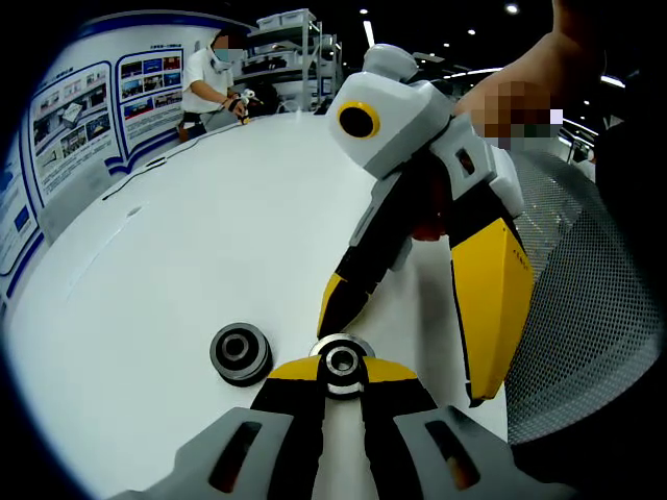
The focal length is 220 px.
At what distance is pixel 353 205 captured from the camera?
0.295 m

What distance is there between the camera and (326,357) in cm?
12.2

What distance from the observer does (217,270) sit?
0.663 feet

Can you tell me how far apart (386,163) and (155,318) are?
0.240m

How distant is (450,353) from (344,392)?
8.8 cm

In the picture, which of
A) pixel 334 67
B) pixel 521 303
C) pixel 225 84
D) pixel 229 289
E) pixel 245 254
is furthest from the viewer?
pixel 334 67

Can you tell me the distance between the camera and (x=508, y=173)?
0.204ft

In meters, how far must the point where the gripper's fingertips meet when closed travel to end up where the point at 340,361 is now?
0.016

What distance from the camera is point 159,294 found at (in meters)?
0.173

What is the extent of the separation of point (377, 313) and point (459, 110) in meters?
0.171

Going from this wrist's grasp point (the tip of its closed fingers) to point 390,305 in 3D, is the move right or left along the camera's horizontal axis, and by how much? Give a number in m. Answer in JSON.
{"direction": "right", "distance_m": 0.040}

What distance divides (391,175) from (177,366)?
219mm

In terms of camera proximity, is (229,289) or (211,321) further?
(229,289)

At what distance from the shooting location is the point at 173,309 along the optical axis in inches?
6.36

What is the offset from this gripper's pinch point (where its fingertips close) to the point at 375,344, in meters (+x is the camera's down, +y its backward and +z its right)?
(0.006, -0.035, 0.024)

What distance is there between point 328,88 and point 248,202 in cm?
329.9

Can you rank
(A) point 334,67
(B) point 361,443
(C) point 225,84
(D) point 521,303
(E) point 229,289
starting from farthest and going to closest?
1. (A) point 334,67
2. (C) point 225,84
3. (E) point 229,289
4. (B) point 361,443
5. (D) point 521,303

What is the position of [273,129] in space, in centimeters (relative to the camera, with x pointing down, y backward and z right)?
(-53.7, -80.7, -27.4)

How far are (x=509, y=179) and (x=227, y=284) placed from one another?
218mm

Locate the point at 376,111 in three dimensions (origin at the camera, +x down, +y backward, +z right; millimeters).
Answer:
(-81, -105, 22)

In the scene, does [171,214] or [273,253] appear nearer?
[273,253]

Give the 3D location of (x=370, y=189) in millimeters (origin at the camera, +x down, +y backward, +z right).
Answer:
(-105, -338, 52)

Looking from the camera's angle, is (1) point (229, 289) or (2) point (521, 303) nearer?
(2) point (521, 303)

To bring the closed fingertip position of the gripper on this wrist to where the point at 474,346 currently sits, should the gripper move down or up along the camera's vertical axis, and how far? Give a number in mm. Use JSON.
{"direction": "up", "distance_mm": 35}

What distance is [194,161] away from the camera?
52.7cm

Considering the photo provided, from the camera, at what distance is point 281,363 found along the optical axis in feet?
0.452

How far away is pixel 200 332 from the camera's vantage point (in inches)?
5.86
